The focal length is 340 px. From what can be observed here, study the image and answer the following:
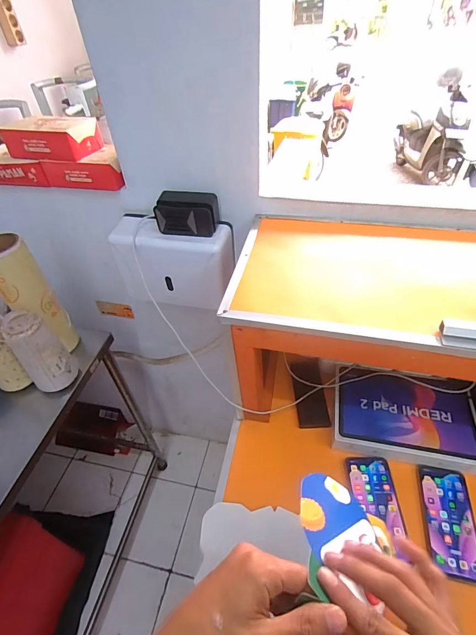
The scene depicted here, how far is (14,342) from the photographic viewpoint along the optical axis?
0.714 metres

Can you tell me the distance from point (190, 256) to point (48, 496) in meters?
1.430

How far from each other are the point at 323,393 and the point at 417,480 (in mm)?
230

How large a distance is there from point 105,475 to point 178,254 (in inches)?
51.45

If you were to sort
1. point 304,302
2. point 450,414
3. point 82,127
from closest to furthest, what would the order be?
point 304,302
point 450,414
point 82,127

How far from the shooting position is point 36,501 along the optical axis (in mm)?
1519

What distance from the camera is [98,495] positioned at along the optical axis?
155.9cm

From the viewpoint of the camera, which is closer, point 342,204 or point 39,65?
point 342,204

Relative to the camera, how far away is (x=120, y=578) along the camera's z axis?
1286mm

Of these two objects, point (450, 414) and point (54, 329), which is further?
point (54, 329)

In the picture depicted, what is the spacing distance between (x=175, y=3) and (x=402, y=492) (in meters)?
0.898

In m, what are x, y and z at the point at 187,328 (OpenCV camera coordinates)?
(-0.140, 0.031, 0.949)

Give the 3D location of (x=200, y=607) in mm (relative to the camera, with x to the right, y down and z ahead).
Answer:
(-25, 193, 228)

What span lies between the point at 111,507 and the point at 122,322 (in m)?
0.926

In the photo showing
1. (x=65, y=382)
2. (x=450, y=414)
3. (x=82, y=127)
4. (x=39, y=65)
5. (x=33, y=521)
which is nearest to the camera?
(x=450, y=414)

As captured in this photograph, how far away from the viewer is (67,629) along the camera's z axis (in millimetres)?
1209

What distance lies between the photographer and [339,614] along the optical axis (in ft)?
0.733

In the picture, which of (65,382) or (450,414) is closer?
(450,414)

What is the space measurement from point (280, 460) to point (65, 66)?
1.923 m

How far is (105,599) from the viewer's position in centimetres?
123.2

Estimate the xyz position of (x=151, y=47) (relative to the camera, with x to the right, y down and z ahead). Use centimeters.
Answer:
(-14.4, -45.2, 57.1)

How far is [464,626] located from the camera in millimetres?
491

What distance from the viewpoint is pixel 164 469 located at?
1.585m
